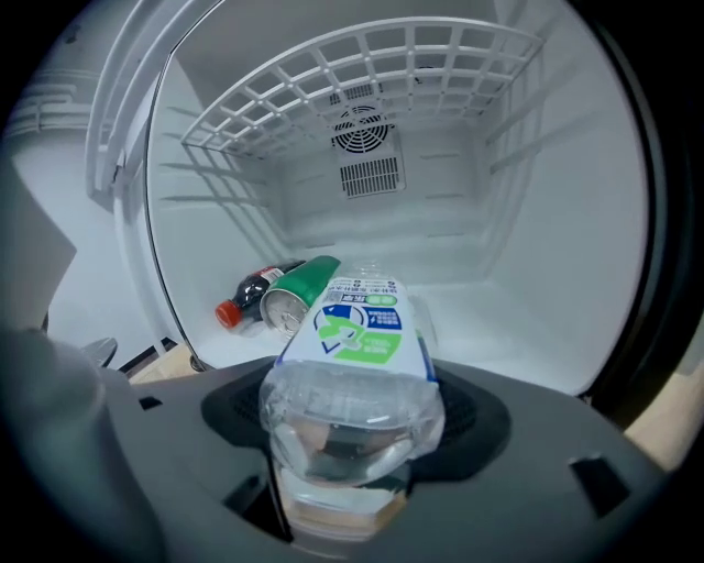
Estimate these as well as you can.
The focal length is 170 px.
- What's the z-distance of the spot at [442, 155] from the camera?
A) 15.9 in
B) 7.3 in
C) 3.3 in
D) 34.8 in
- B) 7.3 in
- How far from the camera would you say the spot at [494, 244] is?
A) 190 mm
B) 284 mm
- A) 190 mm
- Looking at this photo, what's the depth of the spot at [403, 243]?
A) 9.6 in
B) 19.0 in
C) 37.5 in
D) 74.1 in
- A) 9.6 in
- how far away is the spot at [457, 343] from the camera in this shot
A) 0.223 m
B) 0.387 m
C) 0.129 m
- C) 0.129 m
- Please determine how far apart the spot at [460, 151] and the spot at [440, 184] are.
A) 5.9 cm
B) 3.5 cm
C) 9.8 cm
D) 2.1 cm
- A) 5.9 cm
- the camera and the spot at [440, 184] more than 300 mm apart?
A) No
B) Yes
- A) No
